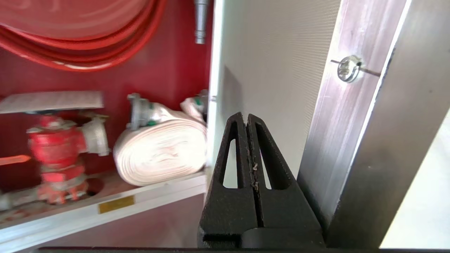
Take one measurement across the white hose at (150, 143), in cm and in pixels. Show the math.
Physical size ~ 27.7 cm
Opposite edges: (113, 152), (206, 130)
Size in pixels = sqrt((206 - 113)**2 + (152 - 130)**2) = 96 px
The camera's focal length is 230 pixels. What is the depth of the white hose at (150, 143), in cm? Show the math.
Distance from the camera = focal length * physical size / size in pixels = 230 * 27.7 / 96 = 66.4 cm
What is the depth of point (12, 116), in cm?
54.9
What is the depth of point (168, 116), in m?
0.664
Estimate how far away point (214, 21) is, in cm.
58.5
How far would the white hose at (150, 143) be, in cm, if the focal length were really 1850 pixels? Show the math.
Distance from the camera = focal length * physical size / size in pixels = 1850 * 27.7 / 96 = 533.8 cm
